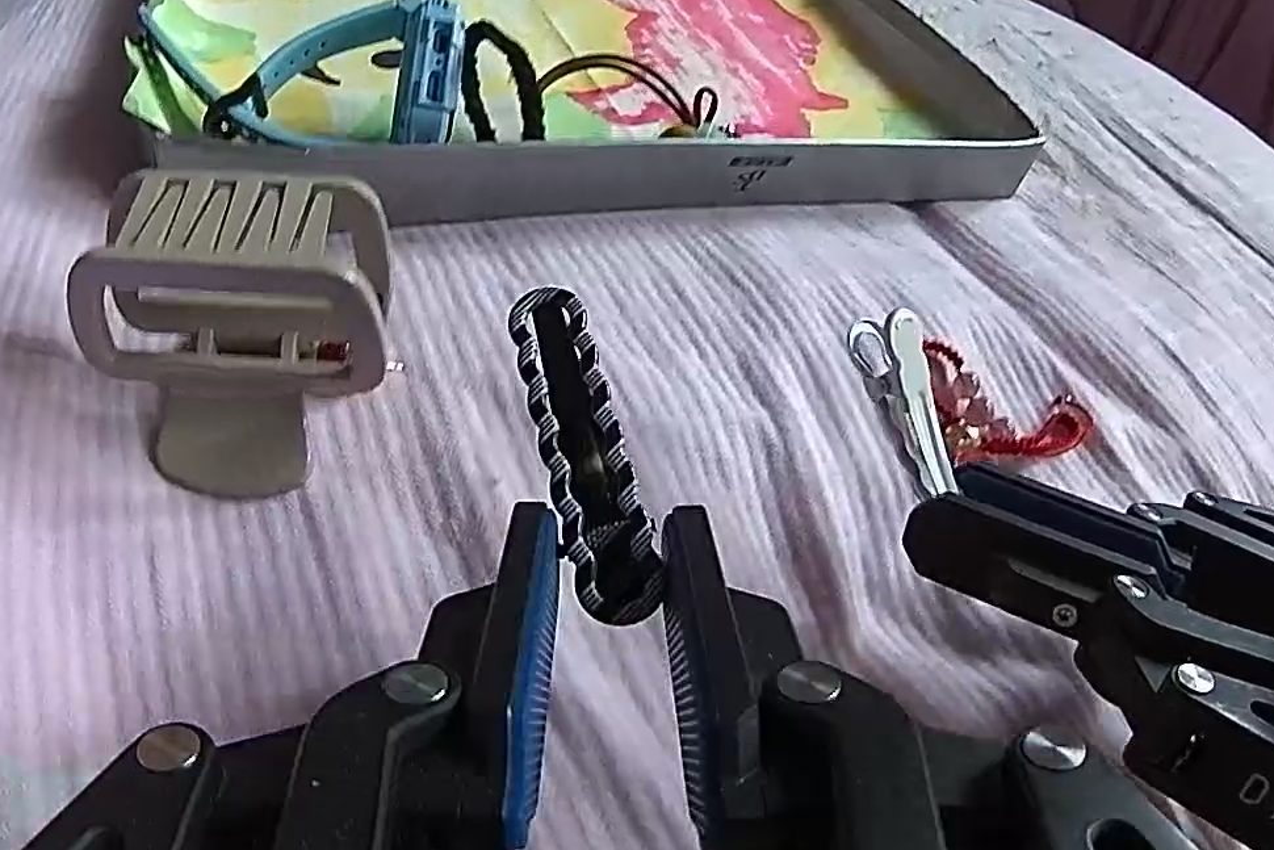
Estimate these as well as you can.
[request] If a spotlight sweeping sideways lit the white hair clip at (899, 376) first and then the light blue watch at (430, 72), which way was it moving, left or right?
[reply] left
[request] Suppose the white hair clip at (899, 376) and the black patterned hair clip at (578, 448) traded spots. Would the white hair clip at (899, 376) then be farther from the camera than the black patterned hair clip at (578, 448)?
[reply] no
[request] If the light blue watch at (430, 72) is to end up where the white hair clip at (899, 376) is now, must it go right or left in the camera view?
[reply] right
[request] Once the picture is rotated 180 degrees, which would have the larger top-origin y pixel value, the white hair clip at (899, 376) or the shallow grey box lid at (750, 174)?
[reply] the shallow grey box lid
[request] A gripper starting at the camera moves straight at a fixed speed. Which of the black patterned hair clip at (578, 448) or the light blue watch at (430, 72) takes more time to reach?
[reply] the light blue watch
